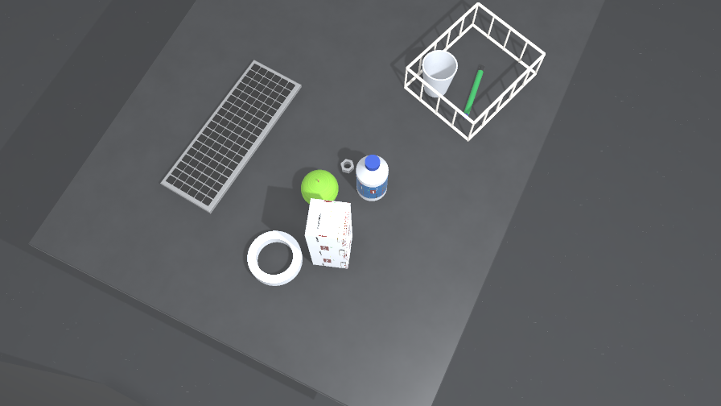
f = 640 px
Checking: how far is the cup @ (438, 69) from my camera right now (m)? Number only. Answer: 1.5
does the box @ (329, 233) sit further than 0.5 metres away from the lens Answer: yes
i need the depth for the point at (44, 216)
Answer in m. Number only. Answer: 2.2
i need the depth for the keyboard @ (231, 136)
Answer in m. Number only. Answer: 1.4
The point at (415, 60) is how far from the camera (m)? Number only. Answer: 1.4
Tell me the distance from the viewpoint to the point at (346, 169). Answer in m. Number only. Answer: 1.4
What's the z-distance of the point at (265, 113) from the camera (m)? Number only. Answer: 1.4
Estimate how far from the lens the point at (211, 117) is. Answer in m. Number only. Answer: 1.4
